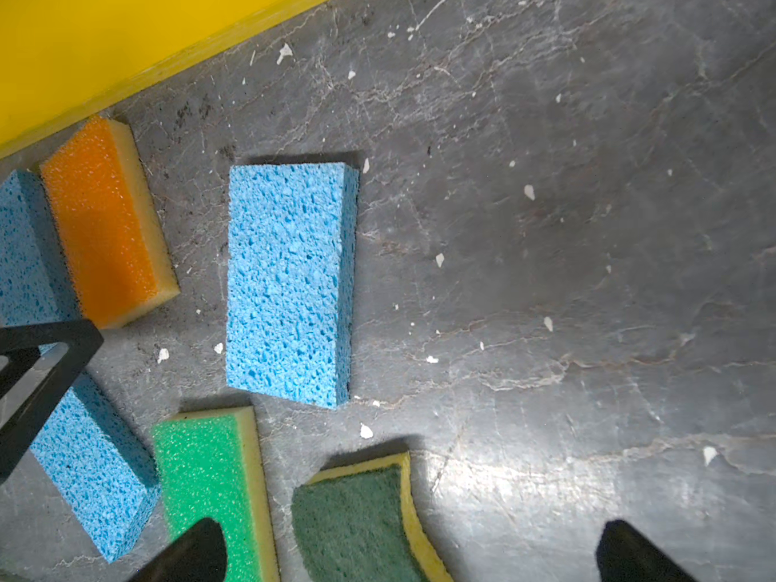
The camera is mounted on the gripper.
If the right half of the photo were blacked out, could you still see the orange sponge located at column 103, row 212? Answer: Yes.
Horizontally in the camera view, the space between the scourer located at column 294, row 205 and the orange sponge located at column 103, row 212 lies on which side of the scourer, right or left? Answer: Left.
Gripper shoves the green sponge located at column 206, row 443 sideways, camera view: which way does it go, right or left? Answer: Left.
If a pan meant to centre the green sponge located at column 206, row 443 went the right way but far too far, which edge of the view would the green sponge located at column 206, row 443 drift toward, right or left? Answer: Right.
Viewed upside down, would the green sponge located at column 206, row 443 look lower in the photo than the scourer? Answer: No.
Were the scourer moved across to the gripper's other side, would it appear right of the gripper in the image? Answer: Yes.
